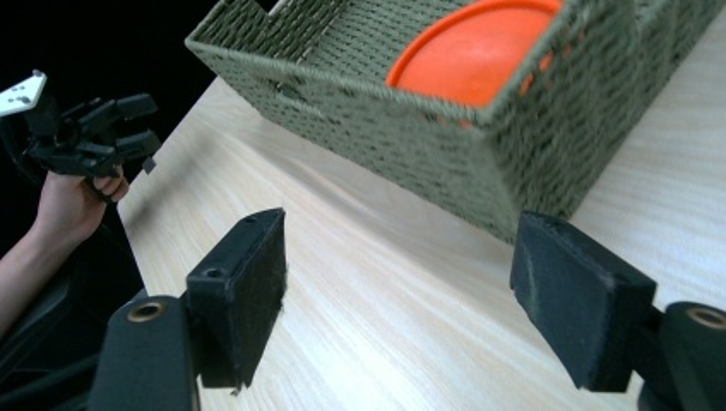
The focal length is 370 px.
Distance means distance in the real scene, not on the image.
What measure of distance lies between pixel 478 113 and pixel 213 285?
0.341 ft

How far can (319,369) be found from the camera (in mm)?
257

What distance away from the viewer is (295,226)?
34.1 cm

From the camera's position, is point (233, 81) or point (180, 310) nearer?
point (180, 310)

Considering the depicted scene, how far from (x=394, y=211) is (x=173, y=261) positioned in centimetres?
29.1

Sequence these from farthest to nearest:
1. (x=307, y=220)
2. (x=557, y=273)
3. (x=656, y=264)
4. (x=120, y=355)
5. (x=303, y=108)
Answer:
(x=307, y=220)
(x=303, y=108)
(x=656, y=264)
(x=557, y=273)
(x=120, y=355)

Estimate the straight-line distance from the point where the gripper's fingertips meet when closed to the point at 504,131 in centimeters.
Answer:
6.1

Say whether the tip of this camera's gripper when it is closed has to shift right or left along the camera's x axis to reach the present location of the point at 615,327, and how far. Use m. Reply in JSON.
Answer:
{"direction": "right", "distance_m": 0.037}

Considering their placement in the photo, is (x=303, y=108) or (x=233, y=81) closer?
(x=303, y=108)

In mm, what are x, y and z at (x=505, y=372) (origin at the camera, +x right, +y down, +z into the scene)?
(75, 87, 194)

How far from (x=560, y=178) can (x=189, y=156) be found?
0.512 meters

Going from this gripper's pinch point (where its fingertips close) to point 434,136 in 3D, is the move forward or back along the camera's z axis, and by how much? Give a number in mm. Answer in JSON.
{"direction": "forward", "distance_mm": 50}

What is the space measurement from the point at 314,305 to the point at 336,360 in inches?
1.88

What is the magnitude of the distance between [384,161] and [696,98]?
0.180m

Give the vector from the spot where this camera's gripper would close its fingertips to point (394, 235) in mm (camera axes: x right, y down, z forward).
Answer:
(15, 16, 162)

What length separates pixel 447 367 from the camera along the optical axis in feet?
0.693

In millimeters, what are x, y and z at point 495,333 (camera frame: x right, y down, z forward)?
(74, 71, 205)

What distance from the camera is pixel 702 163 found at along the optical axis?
0.617 feet

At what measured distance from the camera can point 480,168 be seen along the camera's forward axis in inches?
6.22

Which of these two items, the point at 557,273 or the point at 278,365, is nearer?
the point at 557,273

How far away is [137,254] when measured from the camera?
491mm

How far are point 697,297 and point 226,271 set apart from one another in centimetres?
20.3

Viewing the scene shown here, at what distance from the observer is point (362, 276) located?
0.274 meters

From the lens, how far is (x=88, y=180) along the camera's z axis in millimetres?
468

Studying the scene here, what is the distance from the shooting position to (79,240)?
489mm

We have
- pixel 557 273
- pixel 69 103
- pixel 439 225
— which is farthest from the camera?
pixel 69 103

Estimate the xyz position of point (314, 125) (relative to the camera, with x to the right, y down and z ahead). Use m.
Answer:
(-0.041, -0.067, 0.316)
